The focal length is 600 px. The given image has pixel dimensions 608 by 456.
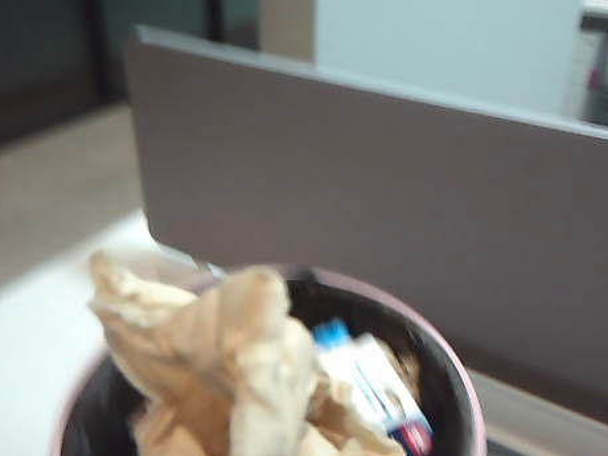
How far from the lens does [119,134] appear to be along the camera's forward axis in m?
3.313

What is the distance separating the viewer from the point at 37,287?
2.970 feet

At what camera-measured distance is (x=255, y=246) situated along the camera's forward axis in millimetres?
824

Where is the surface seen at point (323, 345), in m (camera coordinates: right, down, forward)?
(0.014, 0.082, 0.424)

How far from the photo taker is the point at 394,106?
60.8 centimetres

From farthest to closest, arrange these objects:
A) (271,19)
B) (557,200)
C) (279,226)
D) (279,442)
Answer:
(271,19) → (279,226) → (557,200) → (279,442)

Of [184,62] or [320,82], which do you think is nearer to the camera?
[320,82]

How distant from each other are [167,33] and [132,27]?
0.278 meters

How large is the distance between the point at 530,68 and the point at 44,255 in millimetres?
1947

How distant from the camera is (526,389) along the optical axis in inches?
26.81

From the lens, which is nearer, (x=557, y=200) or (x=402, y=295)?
(x=557, y=200)

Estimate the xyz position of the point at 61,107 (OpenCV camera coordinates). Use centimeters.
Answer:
(-132.6, -66.0, 332.6)

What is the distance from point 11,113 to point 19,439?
2815 mm

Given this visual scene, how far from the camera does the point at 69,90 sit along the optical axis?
10.972ft

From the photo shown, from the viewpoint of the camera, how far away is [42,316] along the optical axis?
2.784 ft

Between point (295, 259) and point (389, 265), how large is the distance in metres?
0.141

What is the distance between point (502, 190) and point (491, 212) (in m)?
0.028

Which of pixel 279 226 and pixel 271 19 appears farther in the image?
pixel 271 19

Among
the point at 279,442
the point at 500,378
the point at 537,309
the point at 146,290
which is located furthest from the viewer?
the point at 500,378

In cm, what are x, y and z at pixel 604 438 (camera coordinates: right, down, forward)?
(31.2, 21.7, 62.6)

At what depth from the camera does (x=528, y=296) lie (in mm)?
626

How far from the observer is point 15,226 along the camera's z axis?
8.150 ft

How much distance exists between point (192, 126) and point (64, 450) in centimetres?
51.0
